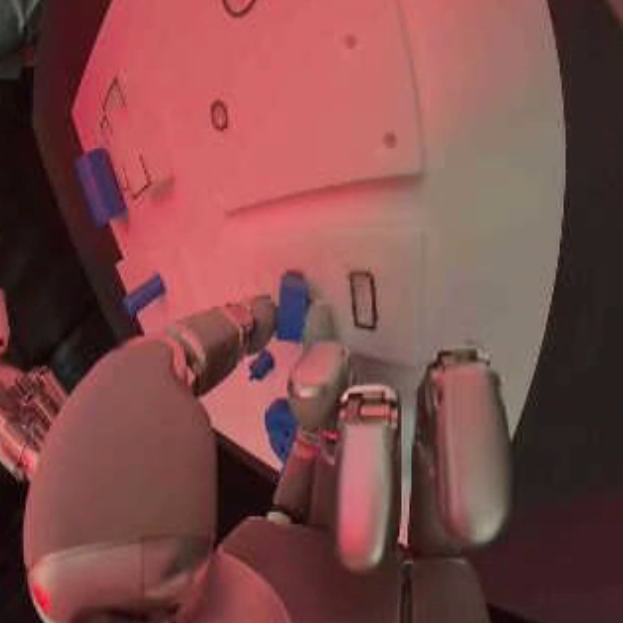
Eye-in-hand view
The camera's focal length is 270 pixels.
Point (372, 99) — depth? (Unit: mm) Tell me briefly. Point (372, 99) sits about 86 mm away.
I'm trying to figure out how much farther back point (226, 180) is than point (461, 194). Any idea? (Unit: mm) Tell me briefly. 45 mm.
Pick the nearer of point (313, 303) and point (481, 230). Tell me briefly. That would be point (481, 230).
